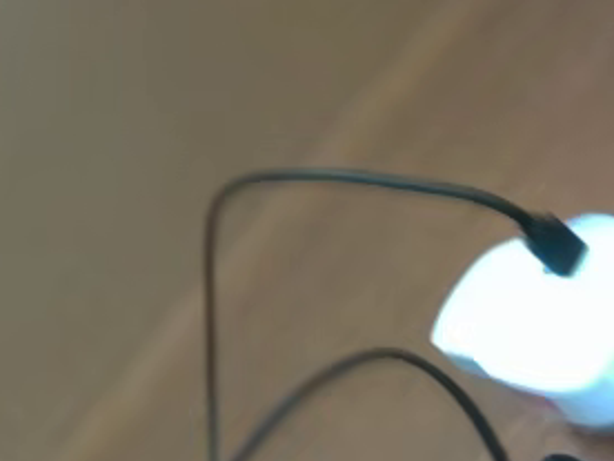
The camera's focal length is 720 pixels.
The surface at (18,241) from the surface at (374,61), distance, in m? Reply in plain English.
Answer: Close to 0.357 meters.
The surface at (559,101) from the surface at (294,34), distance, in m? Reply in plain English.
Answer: Close to 0.266 meters.
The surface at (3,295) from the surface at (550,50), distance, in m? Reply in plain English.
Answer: Close to 0.459 meters.
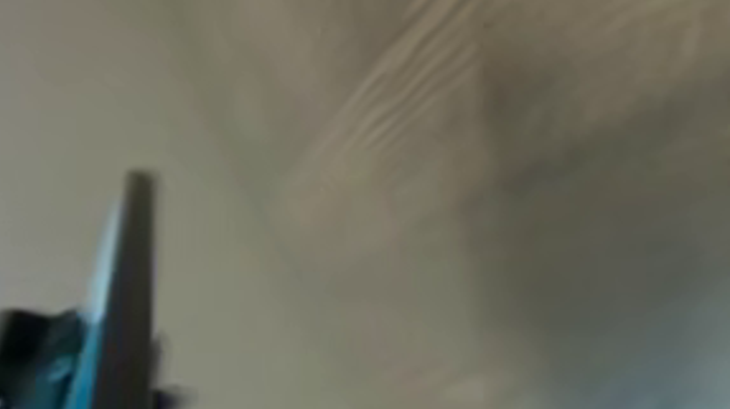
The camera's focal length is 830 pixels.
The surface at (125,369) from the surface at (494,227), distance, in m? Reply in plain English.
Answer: Close to 0.224 meters.
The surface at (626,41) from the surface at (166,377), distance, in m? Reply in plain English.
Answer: Close to 0.711 meters.
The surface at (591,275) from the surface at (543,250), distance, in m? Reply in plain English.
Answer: Close to 0.030 meters.
